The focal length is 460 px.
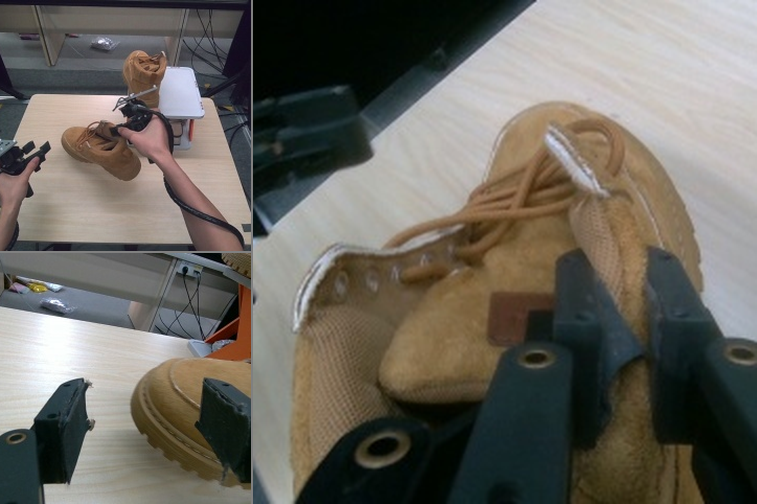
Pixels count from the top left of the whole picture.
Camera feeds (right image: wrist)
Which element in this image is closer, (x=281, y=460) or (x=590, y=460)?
(x=590, y=460)

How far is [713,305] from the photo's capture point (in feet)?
0.945

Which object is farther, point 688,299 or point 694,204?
point 694,204

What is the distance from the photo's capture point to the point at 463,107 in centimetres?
46.0

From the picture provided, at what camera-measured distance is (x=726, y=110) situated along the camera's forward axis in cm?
35.2

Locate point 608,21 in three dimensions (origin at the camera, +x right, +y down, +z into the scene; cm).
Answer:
(10.5, -23.2, 44.8)

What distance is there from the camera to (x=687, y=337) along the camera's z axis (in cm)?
7.2

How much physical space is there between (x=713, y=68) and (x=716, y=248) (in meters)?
0.178

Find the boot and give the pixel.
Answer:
[474, 347]

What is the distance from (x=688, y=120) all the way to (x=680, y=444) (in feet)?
1.125

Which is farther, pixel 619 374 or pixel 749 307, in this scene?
pixel 749 307

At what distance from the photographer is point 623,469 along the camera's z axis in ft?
0.237

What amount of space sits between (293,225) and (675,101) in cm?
37.1

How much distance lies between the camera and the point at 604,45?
0.434m

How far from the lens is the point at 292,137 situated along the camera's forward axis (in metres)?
0.235

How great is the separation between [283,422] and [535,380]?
1.201 ft

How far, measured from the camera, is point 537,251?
15.6cm

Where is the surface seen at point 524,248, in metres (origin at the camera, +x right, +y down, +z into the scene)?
(0.007, -0.001, 0.159)
